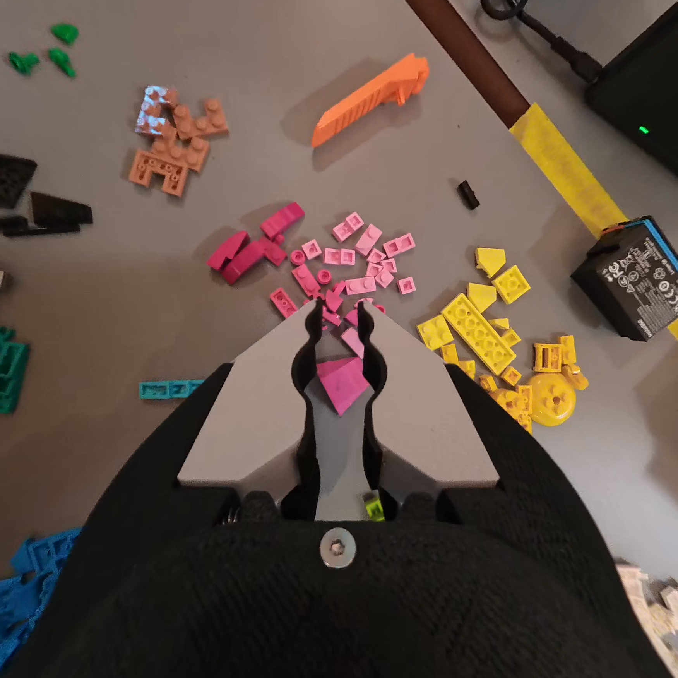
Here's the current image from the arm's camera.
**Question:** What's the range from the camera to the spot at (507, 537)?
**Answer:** 5.5 cm.

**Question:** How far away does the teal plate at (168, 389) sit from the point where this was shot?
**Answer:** 15.3 cm.

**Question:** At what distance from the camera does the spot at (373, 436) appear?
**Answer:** 7.3 cm.

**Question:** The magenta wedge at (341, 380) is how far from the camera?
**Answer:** 16.4 cm.

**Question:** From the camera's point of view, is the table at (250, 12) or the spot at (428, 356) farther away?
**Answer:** The table at (250, 12).

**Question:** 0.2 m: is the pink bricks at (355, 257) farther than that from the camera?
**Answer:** No.

